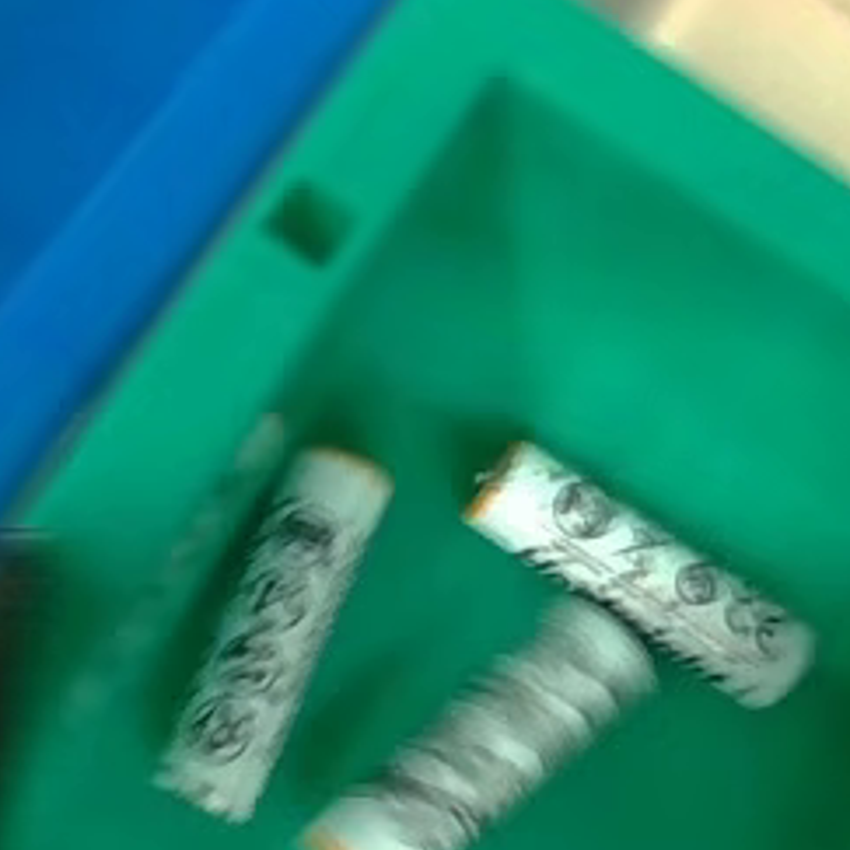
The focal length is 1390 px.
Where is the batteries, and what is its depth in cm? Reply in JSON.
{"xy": [470, 771], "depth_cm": 17.5}
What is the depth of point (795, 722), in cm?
18.9
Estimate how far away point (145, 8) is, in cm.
19.8
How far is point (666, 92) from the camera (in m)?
0.128
